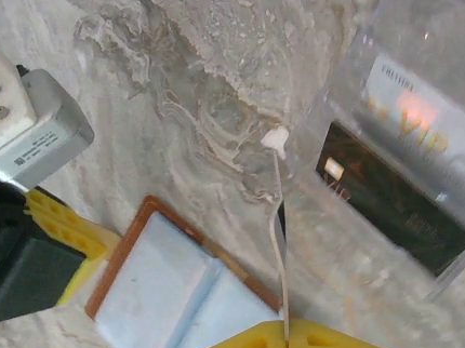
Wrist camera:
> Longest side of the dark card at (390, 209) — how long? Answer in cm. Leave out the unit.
8.5
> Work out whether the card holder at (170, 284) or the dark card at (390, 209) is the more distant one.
card holder
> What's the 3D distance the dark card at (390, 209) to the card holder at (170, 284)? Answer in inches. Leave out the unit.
6.1
